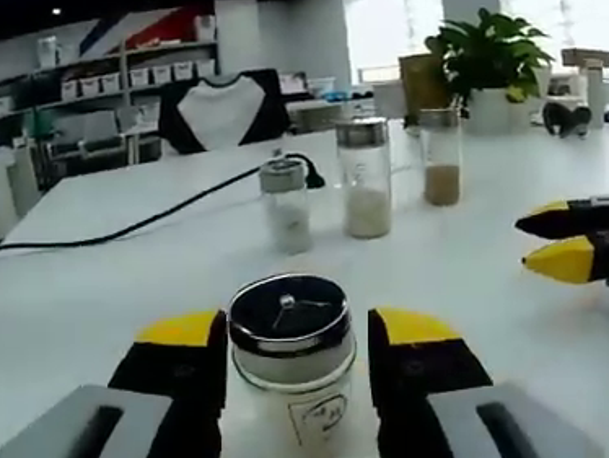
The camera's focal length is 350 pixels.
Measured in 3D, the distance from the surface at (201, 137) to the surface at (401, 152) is 705 mm.
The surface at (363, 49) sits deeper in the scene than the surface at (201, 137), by 2595 mm.
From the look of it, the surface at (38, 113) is 2602 mm from the camera.
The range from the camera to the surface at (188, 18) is 4284 mm.
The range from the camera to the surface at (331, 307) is 118 mm.
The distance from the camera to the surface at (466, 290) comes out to 250 mm.
